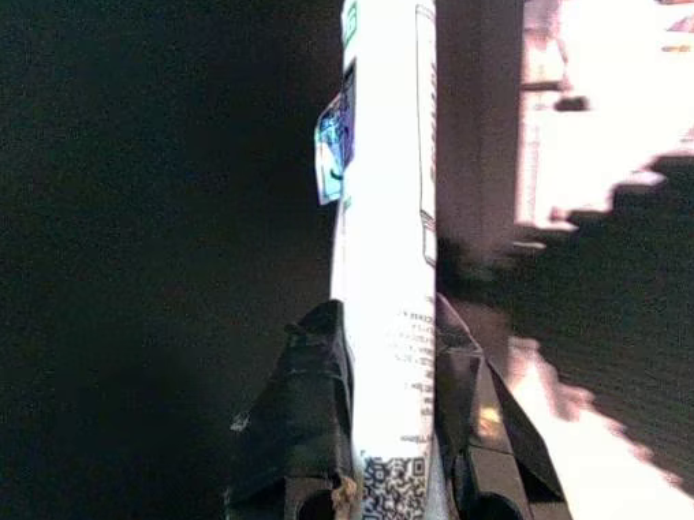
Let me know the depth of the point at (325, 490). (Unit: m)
About 0.065 m.

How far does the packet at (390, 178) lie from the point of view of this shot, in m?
Approximately 0.083 m.

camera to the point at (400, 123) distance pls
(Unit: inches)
About 3.4 in from the camera.

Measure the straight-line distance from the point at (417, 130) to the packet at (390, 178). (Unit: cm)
I'd say 1.0 cm.

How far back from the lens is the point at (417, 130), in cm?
It's 8.7 cm away.

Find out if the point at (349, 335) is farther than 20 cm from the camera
no

